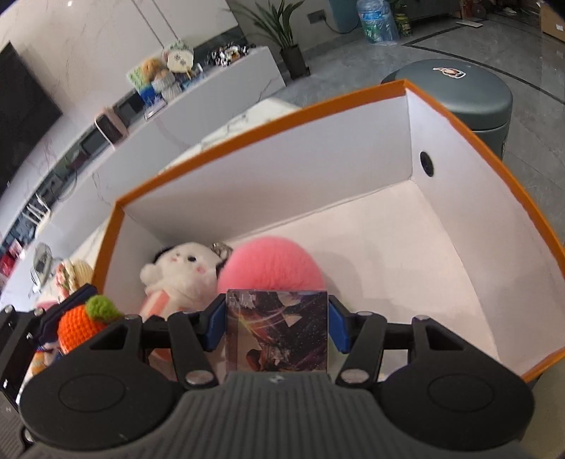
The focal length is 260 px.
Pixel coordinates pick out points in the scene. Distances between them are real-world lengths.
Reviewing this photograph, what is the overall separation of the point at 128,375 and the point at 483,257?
8.14 inches

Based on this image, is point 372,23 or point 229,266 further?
point 372,23

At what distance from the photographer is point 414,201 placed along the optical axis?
9.40 inches

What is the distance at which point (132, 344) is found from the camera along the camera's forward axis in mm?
69

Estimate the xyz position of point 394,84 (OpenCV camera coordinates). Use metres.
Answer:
(0.093, -0.124, 0.172)

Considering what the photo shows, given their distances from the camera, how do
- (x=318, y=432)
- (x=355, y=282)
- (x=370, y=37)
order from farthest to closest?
1. (x=370, y=37)
2. (x=355, y=282)
3. (x=318, y=432)

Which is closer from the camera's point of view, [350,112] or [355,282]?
[350,112]

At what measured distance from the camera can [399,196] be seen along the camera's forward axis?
9.78 inches

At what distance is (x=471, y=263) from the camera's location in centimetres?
16.8

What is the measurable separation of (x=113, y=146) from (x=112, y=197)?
1.028 ft

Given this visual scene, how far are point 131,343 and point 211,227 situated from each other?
0.215 meters

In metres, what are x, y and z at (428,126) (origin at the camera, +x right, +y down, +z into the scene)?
(0.115, -0.086, 0.167)

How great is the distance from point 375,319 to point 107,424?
0.089m

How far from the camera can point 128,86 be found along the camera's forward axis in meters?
1.234

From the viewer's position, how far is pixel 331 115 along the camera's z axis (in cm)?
19.0

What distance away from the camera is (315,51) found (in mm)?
1673

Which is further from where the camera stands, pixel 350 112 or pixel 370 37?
pixel 370 37

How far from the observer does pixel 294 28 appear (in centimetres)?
149.1

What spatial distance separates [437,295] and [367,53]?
1.952 meters

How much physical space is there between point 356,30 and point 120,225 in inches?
94.39

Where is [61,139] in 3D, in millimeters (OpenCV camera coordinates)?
(-1386, -632, 1164)

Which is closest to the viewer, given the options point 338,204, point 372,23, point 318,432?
point 318,432

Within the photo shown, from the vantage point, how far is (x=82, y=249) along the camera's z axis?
0.484m
